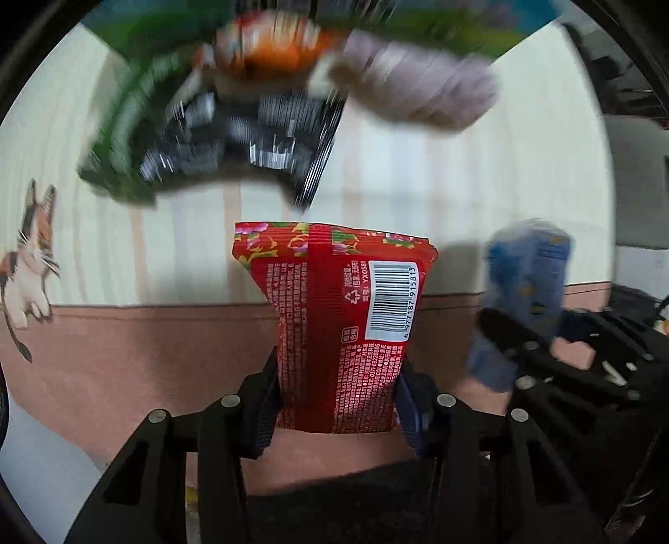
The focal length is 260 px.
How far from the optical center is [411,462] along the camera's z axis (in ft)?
0.714

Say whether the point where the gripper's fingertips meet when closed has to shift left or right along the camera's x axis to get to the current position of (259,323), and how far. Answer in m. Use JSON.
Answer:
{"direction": "left", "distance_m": 0.051}

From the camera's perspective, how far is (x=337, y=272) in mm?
82

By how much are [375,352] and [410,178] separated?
0.121 m

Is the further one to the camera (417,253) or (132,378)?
(132,378)

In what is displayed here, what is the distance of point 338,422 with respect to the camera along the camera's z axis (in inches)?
3.83

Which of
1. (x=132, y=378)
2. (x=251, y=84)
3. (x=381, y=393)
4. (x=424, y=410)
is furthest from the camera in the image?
(x=132, y=378)

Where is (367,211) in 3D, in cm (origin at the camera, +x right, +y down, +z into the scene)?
(2.0, -4.5, 15.8)

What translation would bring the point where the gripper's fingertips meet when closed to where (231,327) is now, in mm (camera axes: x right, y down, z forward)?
(-70, -5, 32)

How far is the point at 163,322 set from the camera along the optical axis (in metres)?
0.154

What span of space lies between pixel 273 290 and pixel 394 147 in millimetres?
129

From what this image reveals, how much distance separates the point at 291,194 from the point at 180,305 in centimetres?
10.5

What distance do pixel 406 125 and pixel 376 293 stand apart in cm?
13.4

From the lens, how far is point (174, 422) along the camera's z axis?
0.213 ft

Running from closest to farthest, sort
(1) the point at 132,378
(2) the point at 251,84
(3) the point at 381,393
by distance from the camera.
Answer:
(3) the point at 381,393, (2) the point at 251,84, (1) the point at 132,378

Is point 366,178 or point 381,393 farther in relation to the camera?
point 366,178

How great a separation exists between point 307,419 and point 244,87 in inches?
7.90

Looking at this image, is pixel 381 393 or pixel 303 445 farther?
pixel 303 445

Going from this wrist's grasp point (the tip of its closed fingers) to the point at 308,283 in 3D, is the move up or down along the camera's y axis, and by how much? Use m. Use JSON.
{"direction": "up", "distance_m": 0.035}

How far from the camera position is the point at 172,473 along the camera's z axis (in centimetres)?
4.7

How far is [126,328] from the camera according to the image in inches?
5.90

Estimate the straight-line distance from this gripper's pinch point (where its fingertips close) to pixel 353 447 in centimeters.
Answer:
12.7

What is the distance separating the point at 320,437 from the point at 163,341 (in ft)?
0.476

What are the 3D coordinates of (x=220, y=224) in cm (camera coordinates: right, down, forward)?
(-7.2, -3.7, 14.8)

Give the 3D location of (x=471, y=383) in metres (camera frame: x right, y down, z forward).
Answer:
(0.124, 0.092, 0.202)

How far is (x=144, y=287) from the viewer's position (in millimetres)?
147

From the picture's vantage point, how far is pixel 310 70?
133 millimetres
